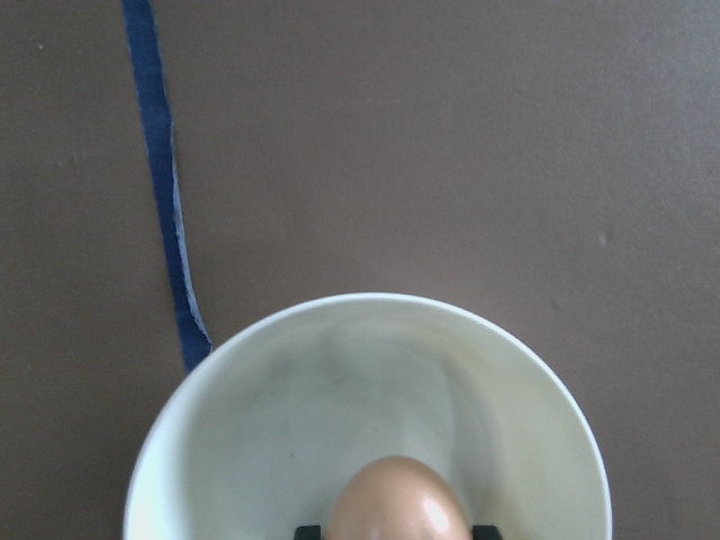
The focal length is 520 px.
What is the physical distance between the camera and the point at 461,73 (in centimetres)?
17.6

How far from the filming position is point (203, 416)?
166 mm

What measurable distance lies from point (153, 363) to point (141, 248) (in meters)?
0.038

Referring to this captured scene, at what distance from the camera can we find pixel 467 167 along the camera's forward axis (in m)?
0.177

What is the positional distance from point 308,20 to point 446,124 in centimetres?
5.7

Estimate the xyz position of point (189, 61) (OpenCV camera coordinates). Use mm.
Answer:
(-56, -69, 171)

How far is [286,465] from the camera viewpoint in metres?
0.172

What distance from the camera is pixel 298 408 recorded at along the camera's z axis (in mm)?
172

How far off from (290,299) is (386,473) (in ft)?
0.210

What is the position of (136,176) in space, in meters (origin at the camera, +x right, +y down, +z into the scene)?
(-0.073, -0.032, 0.171)

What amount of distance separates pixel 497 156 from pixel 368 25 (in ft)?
0.202

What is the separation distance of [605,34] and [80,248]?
190 mm

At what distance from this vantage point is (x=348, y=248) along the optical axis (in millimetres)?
175

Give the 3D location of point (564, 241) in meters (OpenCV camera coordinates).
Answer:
(0.070, -0.011, 0.179)

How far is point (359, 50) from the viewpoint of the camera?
0.572 ft

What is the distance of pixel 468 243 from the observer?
17.7 centimetres

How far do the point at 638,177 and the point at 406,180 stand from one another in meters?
0.080

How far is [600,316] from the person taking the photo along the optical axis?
0.180 metres
